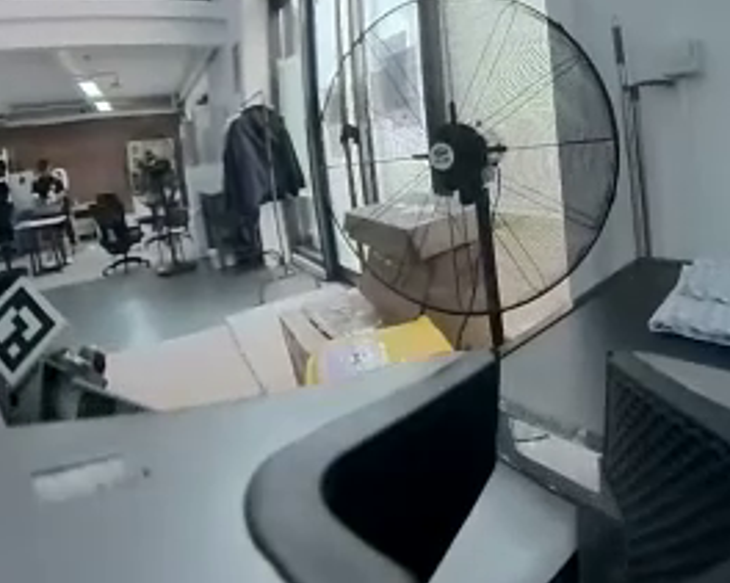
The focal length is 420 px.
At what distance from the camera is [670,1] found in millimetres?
569

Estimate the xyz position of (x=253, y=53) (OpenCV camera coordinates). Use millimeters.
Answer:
(-1152, -2020, 3603)

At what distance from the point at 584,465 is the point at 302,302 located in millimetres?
2845

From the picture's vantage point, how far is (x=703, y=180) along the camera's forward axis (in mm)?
673

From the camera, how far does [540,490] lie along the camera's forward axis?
0.32 m

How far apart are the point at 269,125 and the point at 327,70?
622 mm

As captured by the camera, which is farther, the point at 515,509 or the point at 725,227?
the point at 725,227

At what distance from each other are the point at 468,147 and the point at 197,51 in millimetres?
5322

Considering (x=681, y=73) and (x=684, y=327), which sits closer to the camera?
(x=684, y=327)

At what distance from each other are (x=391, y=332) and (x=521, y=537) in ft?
3.20

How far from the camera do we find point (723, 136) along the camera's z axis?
596 mm

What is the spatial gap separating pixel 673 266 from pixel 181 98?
231.22 inches

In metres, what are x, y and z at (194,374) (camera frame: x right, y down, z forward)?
(-0.909, 0.458, 2.462)

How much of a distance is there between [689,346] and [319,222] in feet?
10.27

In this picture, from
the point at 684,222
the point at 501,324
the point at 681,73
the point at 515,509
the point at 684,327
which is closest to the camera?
the point at 515,509

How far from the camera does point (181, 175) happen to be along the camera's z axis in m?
5.13

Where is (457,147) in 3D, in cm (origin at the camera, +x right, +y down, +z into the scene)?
(20.1, -32.9, 93.1)

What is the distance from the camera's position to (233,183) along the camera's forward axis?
328.7cm

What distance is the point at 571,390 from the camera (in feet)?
1.28

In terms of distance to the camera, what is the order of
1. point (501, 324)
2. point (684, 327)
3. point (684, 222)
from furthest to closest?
point (501, 324) > point (684, 222) > point (684, 327)

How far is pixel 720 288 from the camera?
1.303 ft

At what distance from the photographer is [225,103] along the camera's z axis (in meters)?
4.43

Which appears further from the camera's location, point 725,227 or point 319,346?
point 319,346
